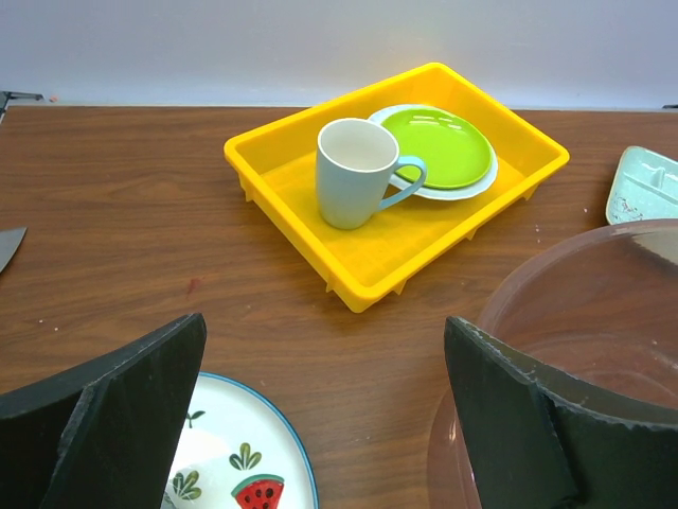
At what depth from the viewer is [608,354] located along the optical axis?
1.434 feet

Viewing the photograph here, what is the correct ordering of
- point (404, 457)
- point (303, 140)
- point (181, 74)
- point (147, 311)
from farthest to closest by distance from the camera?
point (181, 74) → point (303, 140) → point (147, 311) → point (404, 457)

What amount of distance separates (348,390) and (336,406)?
0.018 meters

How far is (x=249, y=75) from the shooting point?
593 mm

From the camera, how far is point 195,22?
523mm

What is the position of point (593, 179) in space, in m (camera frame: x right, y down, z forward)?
(0.369, -0.116, 0.609)

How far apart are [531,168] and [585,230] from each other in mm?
111

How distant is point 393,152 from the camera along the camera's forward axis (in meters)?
0.423

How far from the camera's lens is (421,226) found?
502mm

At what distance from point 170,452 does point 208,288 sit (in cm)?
31.4

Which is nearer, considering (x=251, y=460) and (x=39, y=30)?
(x=251, y=460)

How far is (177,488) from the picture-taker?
28.2 centimetres

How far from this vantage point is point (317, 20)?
54.8cm

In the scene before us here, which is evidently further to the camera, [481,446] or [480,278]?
[480,278]

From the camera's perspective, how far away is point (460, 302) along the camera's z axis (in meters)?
0.452

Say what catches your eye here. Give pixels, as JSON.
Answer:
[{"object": "watermelon motif", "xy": [260, 494]}]

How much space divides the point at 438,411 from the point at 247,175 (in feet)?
0.986

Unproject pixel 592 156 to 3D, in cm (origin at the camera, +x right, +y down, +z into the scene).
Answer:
(38.8, -16.0, 64.3)
